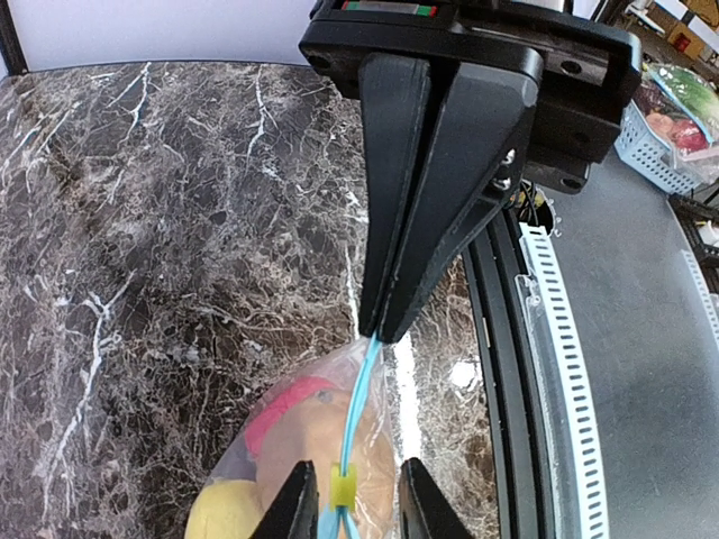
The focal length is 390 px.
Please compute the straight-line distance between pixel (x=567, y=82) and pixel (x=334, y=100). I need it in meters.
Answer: 0.425
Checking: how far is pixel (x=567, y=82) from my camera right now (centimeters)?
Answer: 9.0
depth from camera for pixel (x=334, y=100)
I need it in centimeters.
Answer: 47.1
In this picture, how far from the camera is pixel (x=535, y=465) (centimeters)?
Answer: 28.4
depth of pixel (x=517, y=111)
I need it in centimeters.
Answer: 7.9
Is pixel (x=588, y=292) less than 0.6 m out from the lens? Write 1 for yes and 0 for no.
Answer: 1
